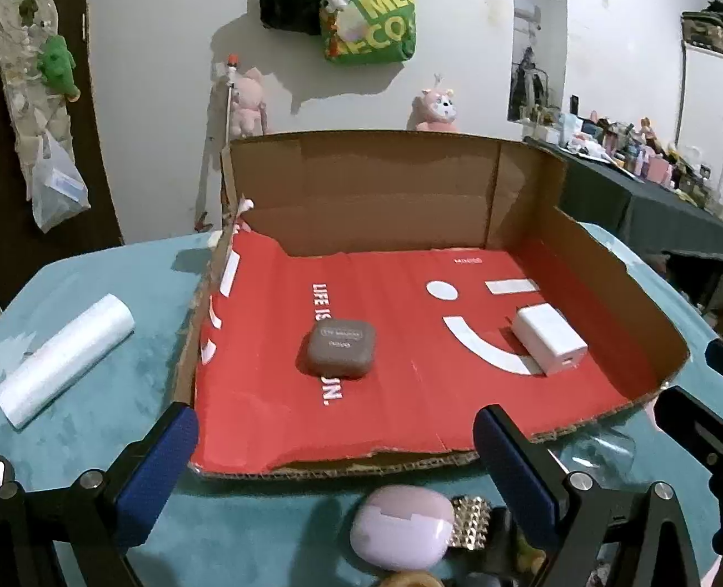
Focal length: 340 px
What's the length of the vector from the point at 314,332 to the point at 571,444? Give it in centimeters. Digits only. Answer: 21.2
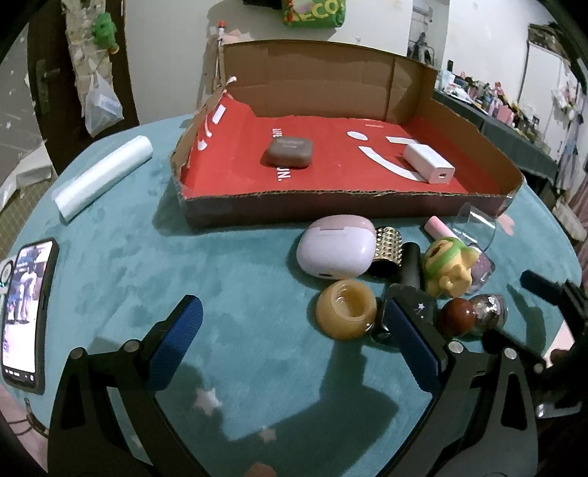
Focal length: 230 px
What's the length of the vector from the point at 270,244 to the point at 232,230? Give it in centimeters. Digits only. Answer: 3.3
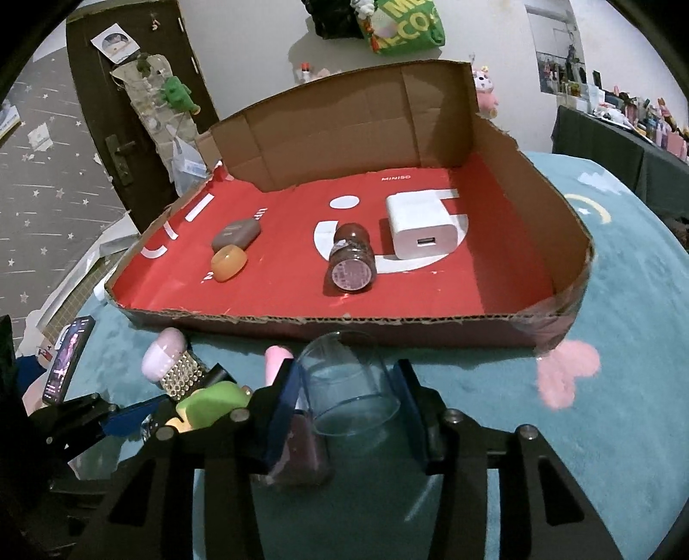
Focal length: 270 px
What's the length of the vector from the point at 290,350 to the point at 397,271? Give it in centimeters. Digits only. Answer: 8.9
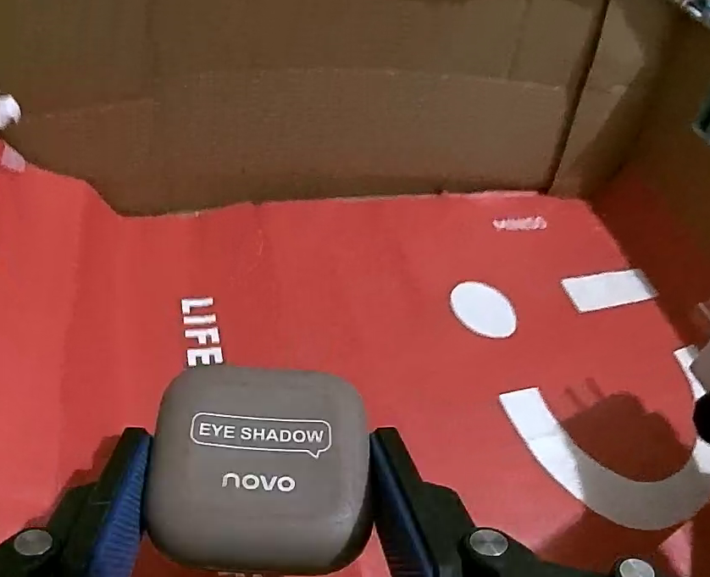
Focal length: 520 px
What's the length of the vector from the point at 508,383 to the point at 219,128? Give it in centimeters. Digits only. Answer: 15.9
